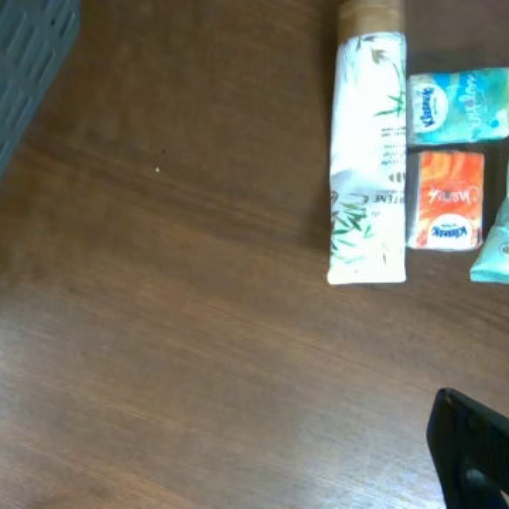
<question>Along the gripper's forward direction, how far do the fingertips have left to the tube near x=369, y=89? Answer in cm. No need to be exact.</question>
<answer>Approximately 28 centimetres.</answer>
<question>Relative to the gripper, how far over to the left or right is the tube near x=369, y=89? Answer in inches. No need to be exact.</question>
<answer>Probably 5 inches to the right.</answer>
